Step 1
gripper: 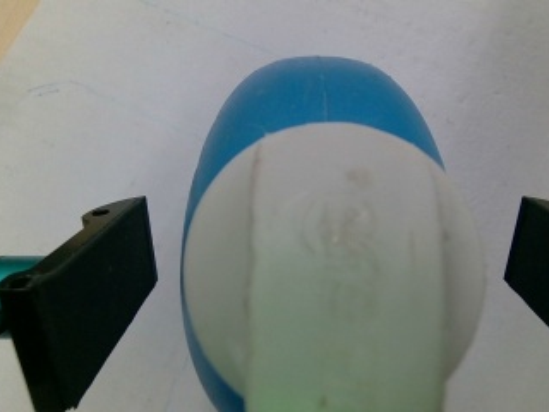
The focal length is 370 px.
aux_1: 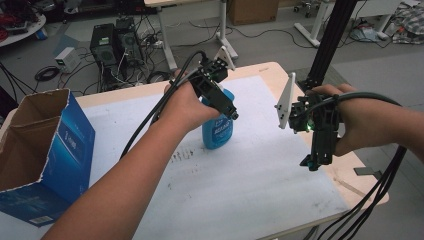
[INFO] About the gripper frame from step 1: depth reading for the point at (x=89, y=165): 246 mm
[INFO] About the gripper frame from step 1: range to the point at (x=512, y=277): 99 mm
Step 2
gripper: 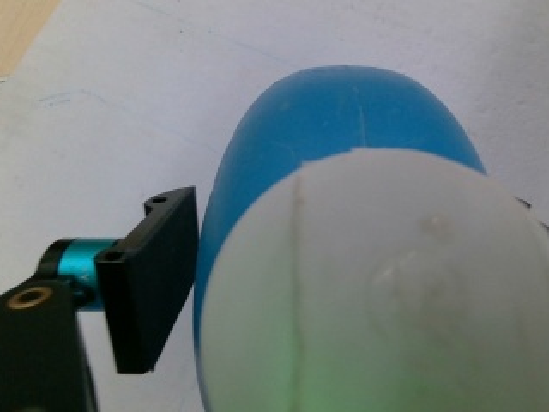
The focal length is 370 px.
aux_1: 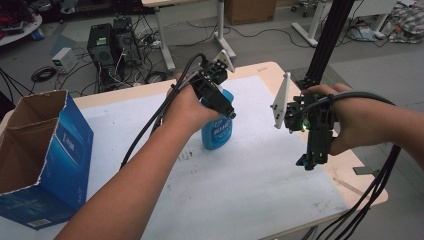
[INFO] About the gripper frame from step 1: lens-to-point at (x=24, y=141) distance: 251 mm
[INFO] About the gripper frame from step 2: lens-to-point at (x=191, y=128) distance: 240 mm
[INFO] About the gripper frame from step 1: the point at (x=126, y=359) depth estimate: 225 mm
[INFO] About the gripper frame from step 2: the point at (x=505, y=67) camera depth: 228 mm
